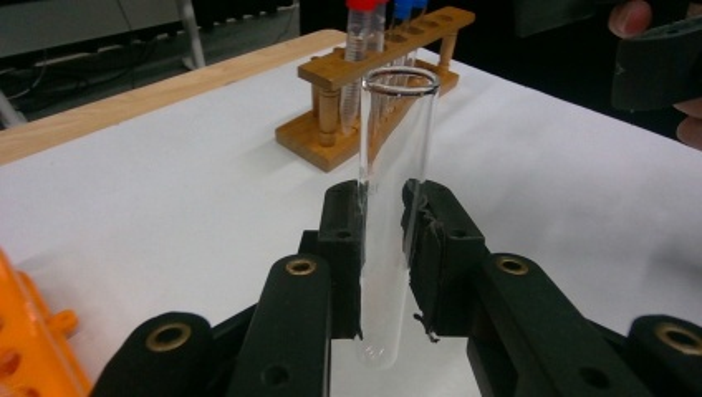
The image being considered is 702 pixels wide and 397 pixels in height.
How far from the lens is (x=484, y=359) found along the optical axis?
0.068 meters

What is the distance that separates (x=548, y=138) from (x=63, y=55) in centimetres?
214.6

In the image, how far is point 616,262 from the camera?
0.868ft

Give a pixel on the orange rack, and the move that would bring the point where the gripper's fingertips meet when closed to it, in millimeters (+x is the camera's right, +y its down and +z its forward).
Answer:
(32, 348), offset (-143, 56, 36)

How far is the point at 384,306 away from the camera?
0.324 feet

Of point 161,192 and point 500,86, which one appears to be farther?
point 500,86

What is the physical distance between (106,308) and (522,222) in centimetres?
29.7

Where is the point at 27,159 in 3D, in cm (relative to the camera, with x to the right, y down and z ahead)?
(-27.4, -3.3, 30.3)

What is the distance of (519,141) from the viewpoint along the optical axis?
37.2 cm

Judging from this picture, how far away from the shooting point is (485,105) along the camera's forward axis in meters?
0.424

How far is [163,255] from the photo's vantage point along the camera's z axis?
241 millimetres

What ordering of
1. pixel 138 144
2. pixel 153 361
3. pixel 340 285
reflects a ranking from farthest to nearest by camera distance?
pixel 138 144 > pixel 340 285 > pixel 153 361

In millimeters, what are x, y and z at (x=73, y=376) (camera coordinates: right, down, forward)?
(-127, 82, 163)

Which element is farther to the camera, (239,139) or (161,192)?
(239,139)

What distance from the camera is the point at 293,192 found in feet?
0.964

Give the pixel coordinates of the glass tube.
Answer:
(396, 166)

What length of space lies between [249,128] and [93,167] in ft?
0.448

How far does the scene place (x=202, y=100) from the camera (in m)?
0.391

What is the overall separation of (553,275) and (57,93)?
1946mm
